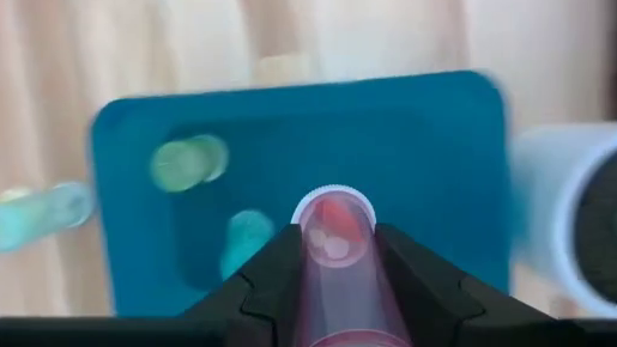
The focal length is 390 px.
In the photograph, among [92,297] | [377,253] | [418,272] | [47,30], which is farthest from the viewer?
[92,297]

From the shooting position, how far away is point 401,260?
3.23 inches

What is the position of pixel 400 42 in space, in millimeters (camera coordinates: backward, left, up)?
(-232, -55, 78)

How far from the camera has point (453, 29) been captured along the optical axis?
0.233 metres

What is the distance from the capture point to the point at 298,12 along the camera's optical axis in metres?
0.226

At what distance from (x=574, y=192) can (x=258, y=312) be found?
6.77 inches

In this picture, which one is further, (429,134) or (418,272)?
(429,134)

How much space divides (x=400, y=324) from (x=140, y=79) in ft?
0.673

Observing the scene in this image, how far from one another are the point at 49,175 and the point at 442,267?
0.236m

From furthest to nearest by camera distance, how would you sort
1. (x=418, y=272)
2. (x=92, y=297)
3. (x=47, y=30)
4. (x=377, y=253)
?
(x=92, y=297) > (x=47, y=30) > (x=377, y=253) > (x=418, y=272)

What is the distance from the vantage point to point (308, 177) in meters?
0.236

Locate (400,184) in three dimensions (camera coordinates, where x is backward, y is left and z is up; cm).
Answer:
(-24.1, -5.7, -0.7)

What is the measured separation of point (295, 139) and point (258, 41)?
0.201ft

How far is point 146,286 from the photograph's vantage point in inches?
7.83

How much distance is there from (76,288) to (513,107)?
0.293 metres

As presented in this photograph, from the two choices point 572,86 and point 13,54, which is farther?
point 572,86

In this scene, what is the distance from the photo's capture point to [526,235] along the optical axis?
192 millimetres

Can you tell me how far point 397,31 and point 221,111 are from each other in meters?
0.120

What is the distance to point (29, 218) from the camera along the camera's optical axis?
17.7cm

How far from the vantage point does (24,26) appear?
21.7cm

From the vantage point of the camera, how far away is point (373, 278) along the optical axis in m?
0.091

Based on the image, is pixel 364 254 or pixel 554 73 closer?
pixel 364 254

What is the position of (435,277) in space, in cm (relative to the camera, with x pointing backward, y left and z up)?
(-7.4, -2.4, -2.0)
